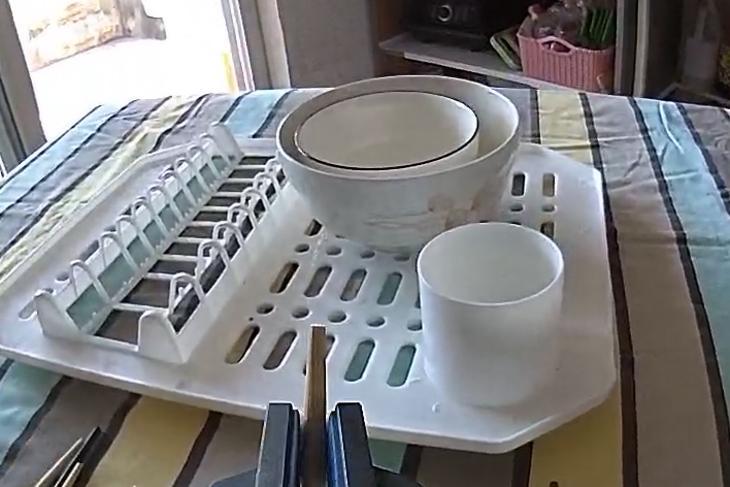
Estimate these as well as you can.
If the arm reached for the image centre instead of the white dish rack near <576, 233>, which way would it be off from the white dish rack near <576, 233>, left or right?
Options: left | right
left
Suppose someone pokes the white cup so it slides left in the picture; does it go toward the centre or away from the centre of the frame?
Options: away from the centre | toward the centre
toward the centre
